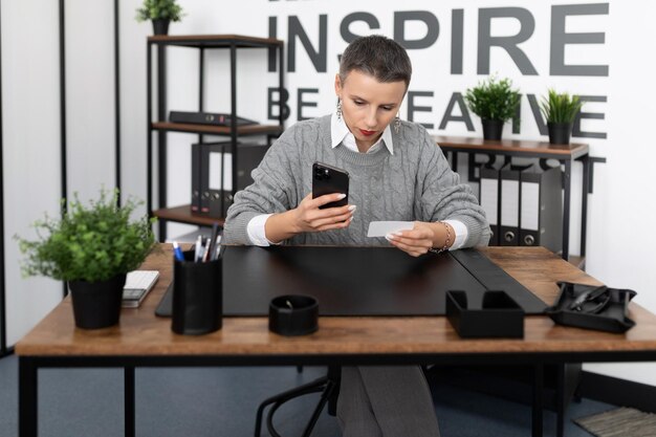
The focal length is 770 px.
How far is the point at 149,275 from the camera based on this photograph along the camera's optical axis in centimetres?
165

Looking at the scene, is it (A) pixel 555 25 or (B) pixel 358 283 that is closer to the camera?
(B) pixel 358 283

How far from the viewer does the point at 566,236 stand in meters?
2.74

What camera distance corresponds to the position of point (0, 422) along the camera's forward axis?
268cm

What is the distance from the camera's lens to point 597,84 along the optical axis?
113 inches

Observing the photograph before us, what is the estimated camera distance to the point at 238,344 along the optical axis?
1.26 meters

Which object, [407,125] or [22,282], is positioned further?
[22,282]

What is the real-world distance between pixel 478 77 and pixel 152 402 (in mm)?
1790

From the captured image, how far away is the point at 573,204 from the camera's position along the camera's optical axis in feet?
9.75

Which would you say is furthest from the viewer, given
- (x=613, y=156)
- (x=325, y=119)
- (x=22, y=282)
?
(x=22, y=282)

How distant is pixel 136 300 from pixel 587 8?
2.11 metres

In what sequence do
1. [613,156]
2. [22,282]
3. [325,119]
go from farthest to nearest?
1. [22,282]
2. [613,156]
3. [325,119]

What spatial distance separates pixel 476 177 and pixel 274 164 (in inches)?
48.7

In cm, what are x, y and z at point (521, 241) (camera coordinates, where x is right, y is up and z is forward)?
(70, -8, 281)

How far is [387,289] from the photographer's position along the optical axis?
5.10ft

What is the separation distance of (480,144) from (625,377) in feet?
3.47

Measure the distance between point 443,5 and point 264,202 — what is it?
58.5 inches

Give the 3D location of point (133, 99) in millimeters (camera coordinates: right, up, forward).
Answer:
(-978, 601, 3893)

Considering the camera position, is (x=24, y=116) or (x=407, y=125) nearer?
(x=407, y=125)

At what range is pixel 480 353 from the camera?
1288 millimetres

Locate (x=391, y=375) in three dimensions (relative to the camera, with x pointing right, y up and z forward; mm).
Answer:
(148, -367, 1806)

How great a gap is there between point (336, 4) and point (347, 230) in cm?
153

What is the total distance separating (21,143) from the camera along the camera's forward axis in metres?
3.27
